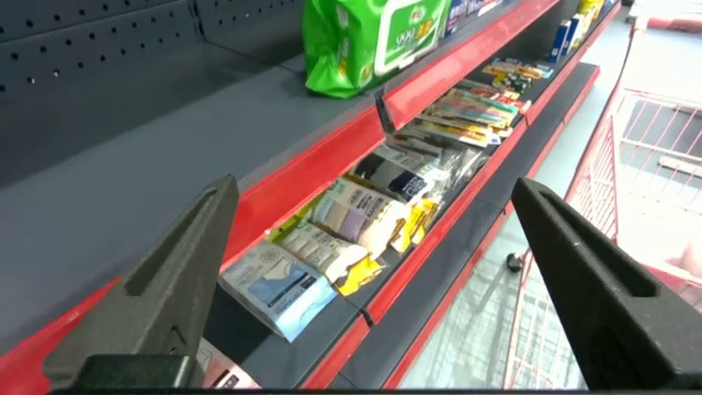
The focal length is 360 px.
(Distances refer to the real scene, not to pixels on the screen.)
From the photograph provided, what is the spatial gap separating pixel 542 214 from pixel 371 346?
3.150 feet

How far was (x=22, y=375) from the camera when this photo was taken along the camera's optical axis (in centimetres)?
19.2

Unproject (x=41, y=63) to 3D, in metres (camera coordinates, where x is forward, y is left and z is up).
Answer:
(0.399, 0.337, 0.156)

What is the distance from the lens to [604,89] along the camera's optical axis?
2383mm

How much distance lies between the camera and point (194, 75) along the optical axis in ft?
1.426

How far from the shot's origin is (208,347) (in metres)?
0.571

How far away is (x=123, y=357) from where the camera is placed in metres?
0.069

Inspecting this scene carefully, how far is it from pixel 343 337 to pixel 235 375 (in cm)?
18.6

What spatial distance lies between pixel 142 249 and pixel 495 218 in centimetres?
129.9

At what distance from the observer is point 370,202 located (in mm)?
752

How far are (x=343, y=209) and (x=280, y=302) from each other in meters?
0.242

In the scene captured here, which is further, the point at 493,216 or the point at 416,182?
the point at 493,216

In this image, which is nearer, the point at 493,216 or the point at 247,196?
the point at 247,196

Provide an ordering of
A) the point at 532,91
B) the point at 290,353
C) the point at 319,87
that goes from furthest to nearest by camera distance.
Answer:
1. the point at 532,91
2. the point at 290,353
3. the point at 319,87

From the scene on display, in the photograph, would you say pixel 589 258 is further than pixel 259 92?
No

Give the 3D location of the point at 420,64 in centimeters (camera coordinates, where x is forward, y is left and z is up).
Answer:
(39.4, -8.0, 15.3)

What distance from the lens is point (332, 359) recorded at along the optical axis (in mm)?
611

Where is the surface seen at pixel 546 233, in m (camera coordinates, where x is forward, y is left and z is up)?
(0.113, -0.063, -0.009)

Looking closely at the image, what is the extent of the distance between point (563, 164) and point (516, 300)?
3.084 ft

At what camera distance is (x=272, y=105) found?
35.3 centimetres

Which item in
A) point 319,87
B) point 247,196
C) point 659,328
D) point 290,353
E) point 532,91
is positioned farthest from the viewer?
point 532,91

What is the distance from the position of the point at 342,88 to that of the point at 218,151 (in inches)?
5.19

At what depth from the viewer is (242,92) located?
382 mm
